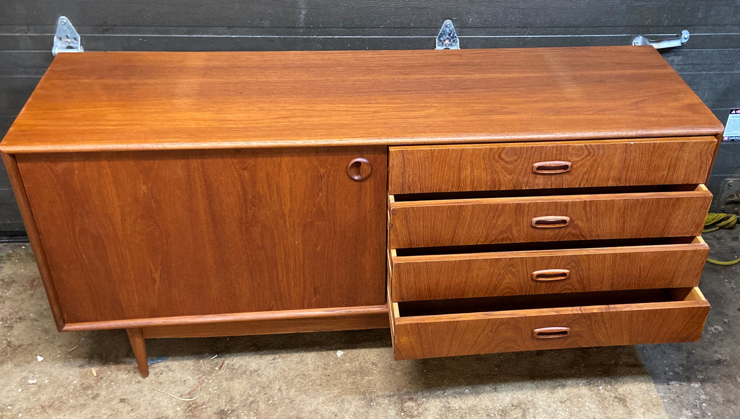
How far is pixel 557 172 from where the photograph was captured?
4.33ft

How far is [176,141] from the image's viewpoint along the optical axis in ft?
4.12

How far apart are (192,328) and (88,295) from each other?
11.1 inches

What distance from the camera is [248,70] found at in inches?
60.2

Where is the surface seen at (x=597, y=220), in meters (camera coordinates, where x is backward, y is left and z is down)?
(-1.36, -0.47, 0.02)

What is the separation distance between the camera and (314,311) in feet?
5.03

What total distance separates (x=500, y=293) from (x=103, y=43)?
1.17 metres

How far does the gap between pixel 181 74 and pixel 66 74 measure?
257 mm

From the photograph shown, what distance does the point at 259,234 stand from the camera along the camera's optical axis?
140 cm

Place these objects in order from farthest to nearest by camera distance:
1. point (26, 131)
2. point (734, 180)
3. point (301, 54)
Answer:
point (734, 180)
point (301, 54)
point (26, 131)

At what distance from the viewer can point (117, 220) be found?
52.9 inches

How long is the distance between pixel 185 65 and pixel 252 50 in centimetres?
23

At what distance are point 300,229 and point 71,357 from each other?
0.77 metres

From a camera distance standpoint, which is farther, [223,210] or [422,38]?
[422,38]

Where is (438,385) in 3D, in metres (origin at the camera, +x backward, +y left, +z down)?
(-1.62, -0.17, 0.43)

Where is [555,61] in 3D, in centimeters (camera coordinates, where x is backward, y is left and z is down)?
(-158, -45, -36)

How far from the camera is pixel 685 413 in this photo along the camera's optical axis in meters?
1.54

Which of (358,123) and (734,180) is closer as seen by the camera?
(358,123)

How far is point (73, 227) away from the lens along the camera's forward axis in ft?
4.39

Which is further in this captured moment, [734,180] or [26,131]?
[734,180]

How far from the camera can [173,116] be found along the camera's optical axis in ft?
4.39

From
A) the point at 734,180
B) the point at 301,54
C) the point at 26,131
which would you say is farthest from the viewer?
the point at 734,180

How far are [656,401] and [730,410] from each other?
0.16 metres
